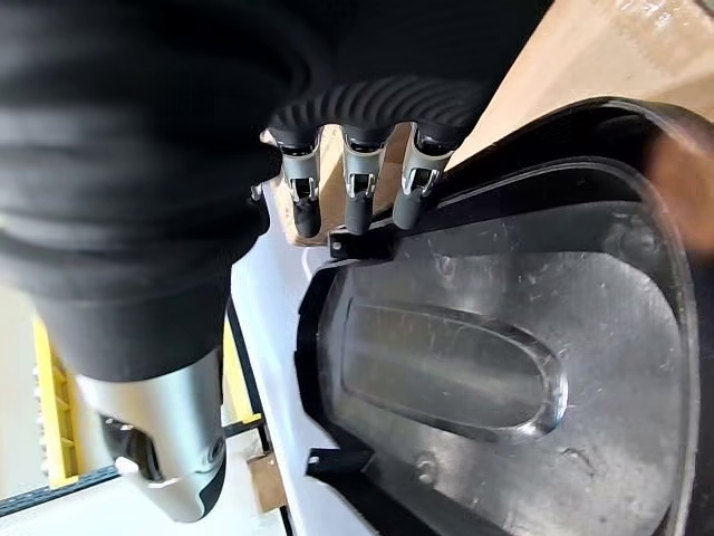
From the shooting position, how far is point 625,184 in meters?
0.117

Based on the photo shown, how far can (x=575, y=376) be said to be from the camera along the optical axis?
0.434ft

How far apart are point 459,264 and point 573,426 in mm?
85

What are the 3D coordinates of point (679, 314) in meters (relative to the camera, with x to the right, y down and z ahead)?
(0.099, 0.008, 0.102)

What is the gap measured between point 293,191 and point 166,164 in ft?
0.369

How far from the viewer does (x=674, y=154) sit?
9.5cm

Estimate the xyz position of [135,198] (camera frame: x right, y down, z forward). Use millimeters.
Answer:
(-28, -12, 49)

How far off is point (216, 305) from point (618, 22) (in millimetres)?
194

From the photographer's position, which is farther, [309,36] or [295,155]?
[295,155]

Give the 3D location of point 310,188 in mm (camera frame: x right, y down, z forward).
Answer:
(-12, -43, 155)

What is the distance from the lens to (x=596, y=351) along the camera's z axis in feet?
0.414

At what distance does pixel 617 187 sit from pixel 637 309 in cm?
4.2

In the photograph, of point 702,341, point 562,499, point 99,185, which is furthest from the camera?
point 562,499

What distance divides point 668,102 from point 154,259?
18.5cm

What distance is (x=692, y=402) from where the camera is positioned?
0.090 m

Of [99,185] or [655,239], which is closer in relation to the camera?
[99,185]

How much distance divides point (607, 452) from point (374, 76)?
0.469 feet

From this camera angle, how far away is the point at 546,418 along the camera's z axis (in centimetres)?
14.2

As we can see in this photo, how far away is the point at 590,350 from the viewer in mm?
128

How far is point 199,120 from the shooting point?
1.92 inches

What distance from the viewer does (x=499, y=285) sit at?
161mm

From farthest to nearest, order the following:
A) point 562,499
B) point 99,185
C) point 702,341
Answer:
point 562,499 → point 702,341 → point 99,185
